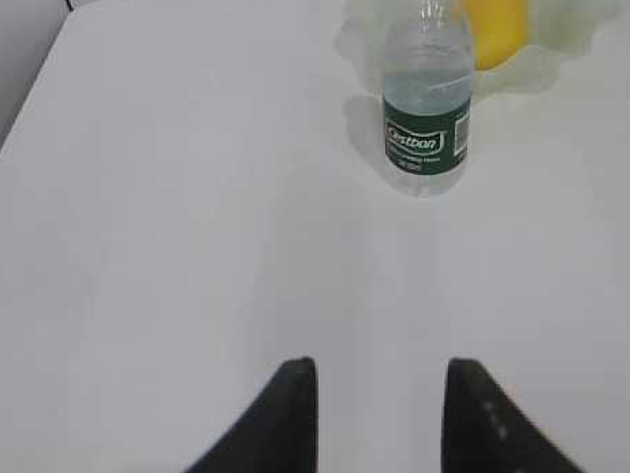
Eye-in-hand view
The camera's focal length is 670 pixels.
Seen from the camera, the spot at pixel (84,4) lies at a depth of 68.9 centimeters.
Measured from the camera, the spot at pixel (272,167) is 50.8 centimeters away.
In the depth comparison of the spot at pixel (453,194) and the spot at pixel (360,67), the closer one is the spot at pixel (453,194).
The direct distance between the spot at pixel (453,194) and the spot at pixel (391,25) works out to 13.0 centimeters.
The camera sees the spot at pixel (309,327) at a depth of 41.2 centimeters.
From the lens, the spot at pixel (391,25) is about 40.2 centimeters away.
